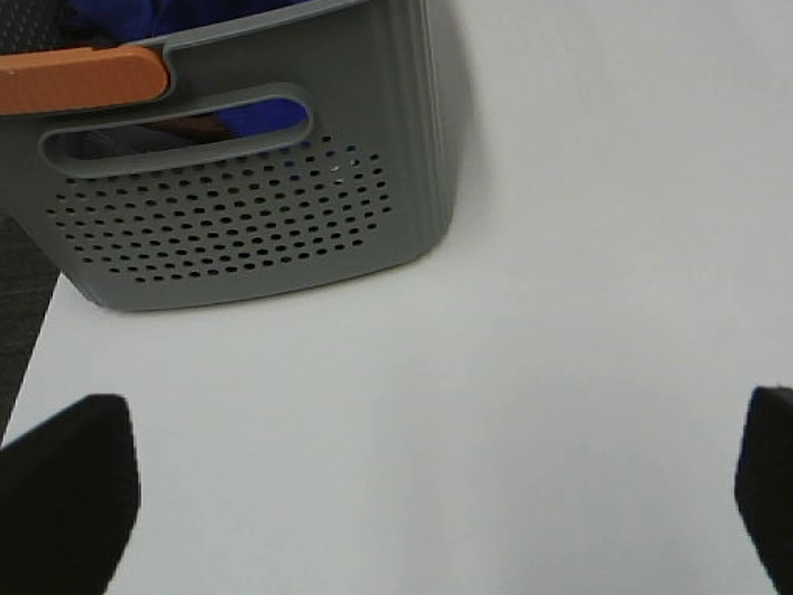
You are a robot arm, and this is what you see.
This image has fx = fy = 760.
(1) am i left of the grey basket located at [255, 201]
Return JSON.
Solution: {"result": false}
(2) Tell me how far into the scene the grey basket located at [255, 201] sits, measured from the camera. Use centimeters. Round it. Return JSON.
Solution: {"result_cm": 39}
